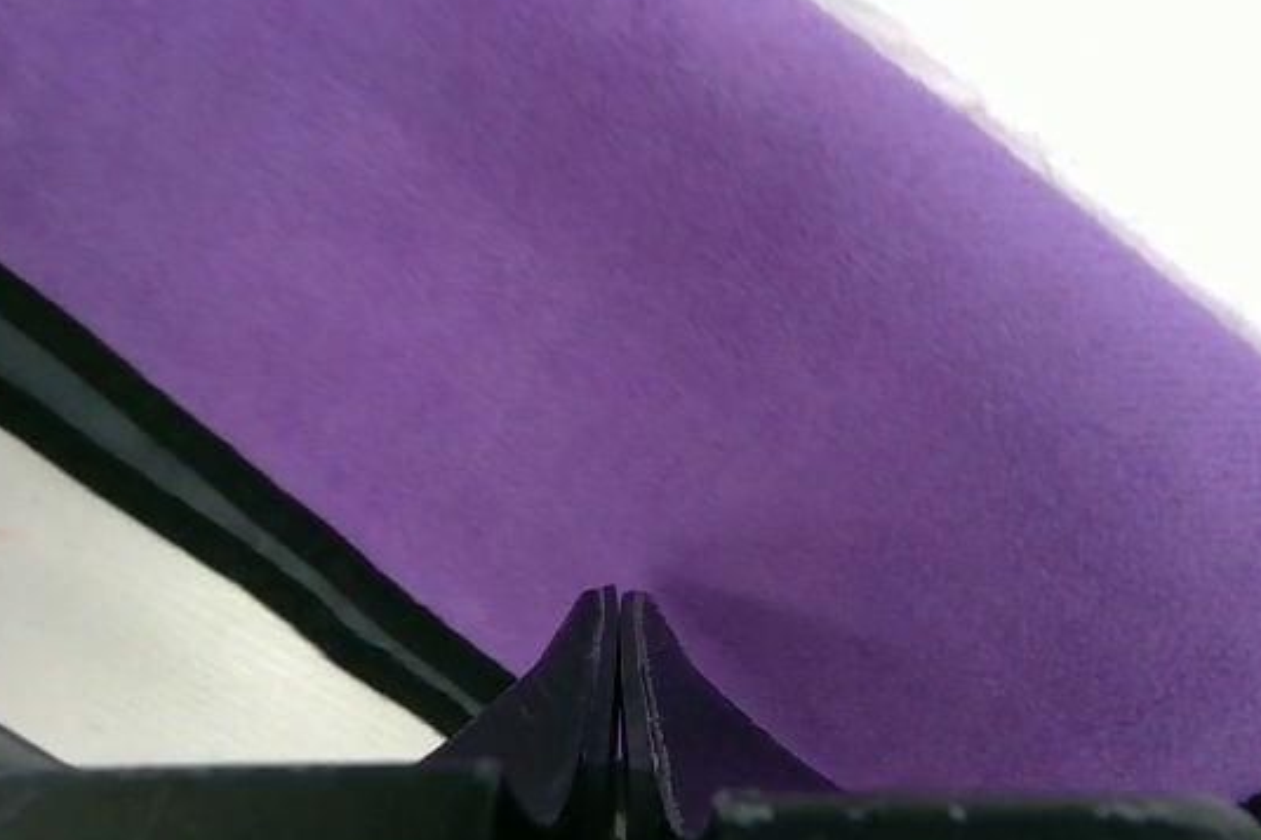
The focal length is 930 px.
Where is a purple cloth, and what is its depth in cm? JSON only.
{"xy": [544, 241], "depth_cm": 15.3}
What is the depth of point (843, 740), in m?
0.168
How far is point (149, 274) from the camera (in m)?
0.178
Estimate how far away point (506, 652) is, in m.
0.185
